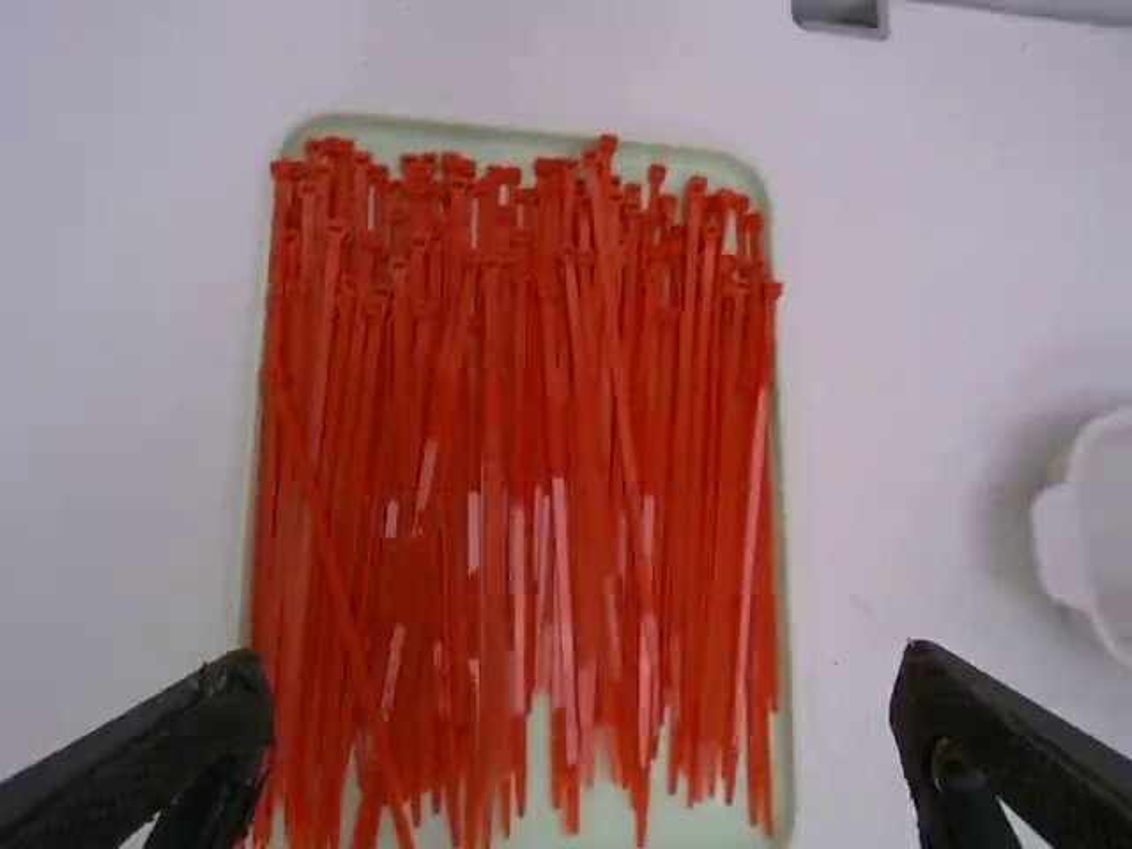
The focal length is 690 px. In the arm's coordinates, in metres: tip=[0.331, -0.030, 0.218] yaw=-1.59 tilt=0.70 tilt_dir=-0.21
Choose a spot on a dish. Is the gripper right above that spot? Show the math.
Dish: pixel (1097, 529)
Spot straight below the gripper: (504, 616)
Offset right in the image ≈ 0.342 m
Offset up in the image ≈ 0.044 m
Image right, in the arm's axes = (cos(yaw), sin(yaw)) = (cos(-1.59), sin(-1.59)) = (-0.019, -1.000)
Image up, in the arm's axes = (-sin(yaw), cos(yaw)) = (1.000, -0.019)
Move = offset right × image right + offset up × image up = 0.342 × (-0.019, -1.000) + 0.044 × (1.000, -0.019) = (0.038, -0.343) m
Goal = tip + move = (0.331, -0.030) + (0.038, -0.343) = (0.369, -0.373) m
Length of the move = √(0.038² + (-0.343)²) = 0.345 m
Lined up (within 0.02 m)? 0.345 ≥ 0.02, so no
